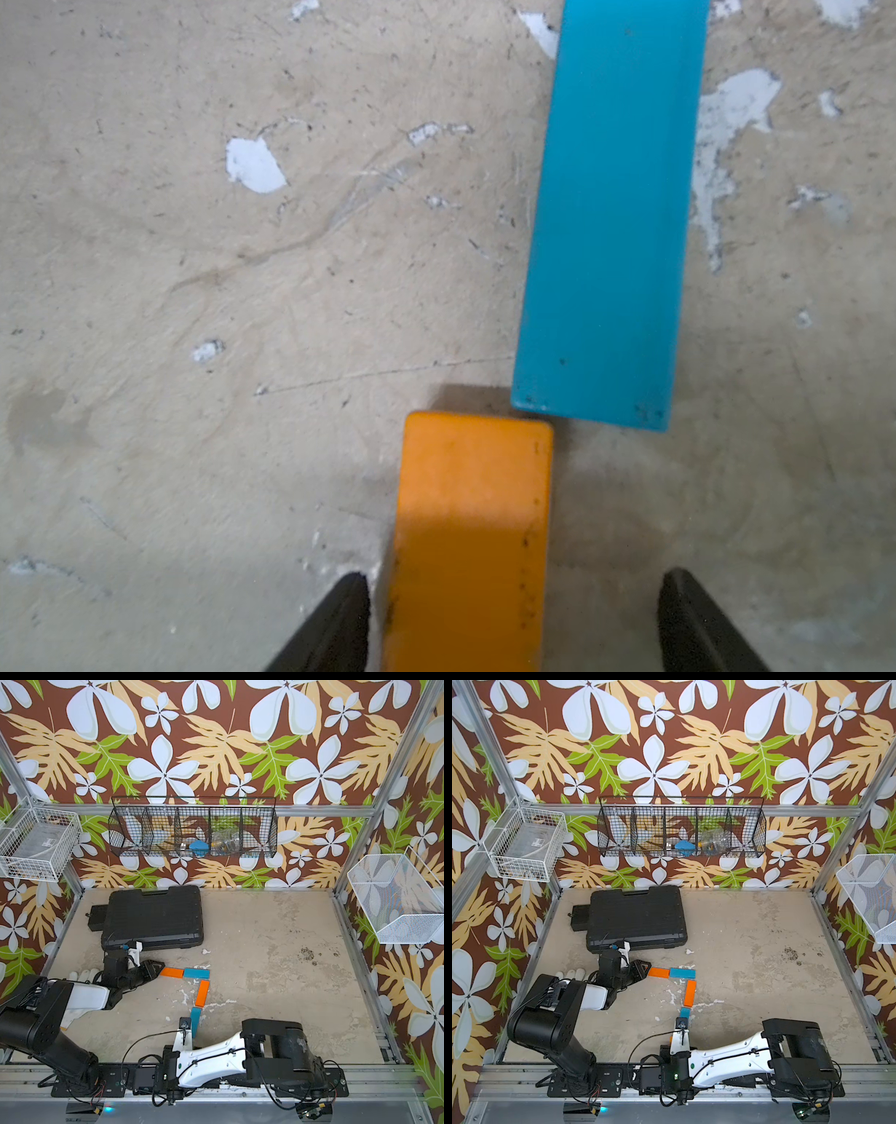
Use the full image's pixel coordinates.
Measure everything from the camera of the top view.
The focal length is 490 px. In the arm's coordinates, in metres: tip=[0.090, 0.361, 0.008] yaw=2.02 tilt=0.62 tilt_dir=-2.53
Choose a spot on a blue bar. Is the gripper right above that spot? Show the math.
Blue bar: pixel (616, 187)
Spot straight below the gripper: (511, 602)
Gap right in the image ~ 0.020 m
Gap up in the image ~ 0.075 m
Image right, in the arm's axes = (cos(yaw), sin(yaw)) = (cos(2.02), sin(2.02)) = (-0.434, 0.901)
Image up, in the arm's axes = (-sin(yaw), cos(yaw)) = (-0.901, -0.434)
Move = gap right * image right + gap up * image up = 0.020 * (-0.434, 0.901) + 0.075 * (-0.901, -0.434) = (-0.076, -0.015) m
Target = tip + move = (0.090, 0.361) + (-0.076, -0.015) = (0.014, 0.346) m
Length of the move = sqrt((-0.076)**2 + (-0.015)**2) = 0.077 m
Lined up (within 0.02 m)? 0.077 >= 0.02, so no
